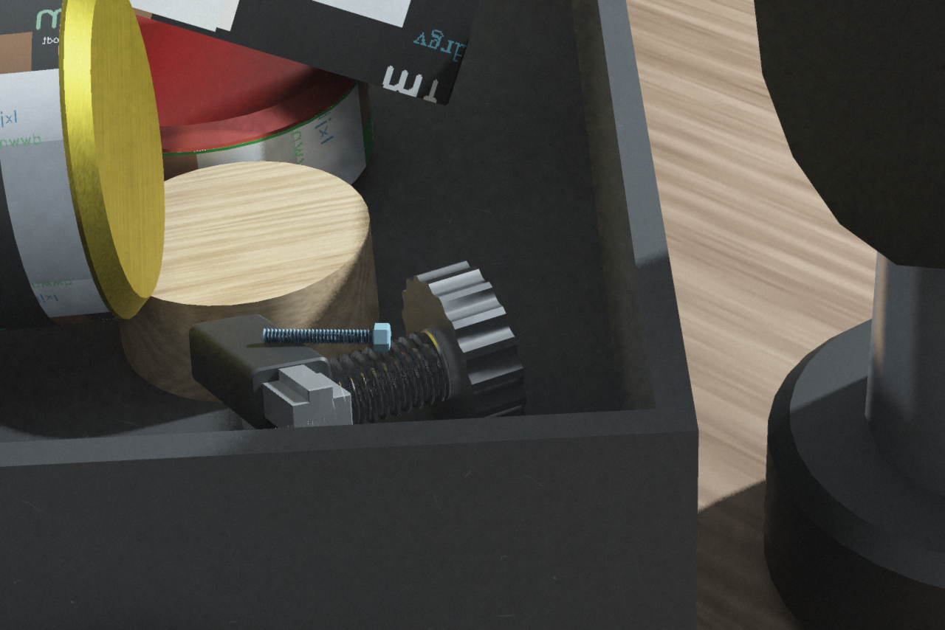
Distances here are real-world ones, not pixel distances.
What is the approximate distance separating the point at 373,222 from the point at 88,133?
0.429ft

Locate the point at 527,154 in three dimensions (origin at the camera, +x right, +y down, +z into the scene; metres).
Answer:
(0.014, -0.042, 0.517)

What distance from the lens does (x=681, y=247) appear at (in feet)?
1.581

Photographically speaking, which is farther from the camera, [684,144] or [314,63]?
[684,144]

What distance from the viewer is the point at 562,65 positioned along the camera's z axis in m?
0.556

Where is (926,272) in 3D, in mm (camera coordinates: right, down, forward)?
(76, -7, 328)

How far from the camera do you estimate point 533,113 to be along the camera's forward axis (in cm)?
53.4

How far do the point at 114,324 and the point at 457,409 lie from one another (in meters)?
0.100

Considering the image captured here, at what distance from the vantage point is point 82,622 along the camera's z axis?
326 millimetres

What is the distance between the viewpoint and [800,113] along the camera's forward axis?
12.85 inches

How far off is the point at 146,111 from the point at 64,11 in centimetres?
5.1

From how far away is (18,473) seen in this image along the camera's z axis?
0.308 meters

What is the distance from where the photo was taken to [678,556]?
0.319 metres

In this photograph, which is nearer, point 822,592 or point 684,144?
point 822,592

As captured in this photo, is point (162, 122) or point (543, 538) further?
point (162, 122)

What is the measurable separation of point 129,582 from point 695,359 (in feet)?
0.545

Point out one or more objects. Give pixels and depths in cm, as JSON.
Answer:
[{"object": "plug", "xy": [266, 375], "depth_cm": 36.4}]

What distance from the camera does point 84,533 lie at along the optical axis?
0.315 metres
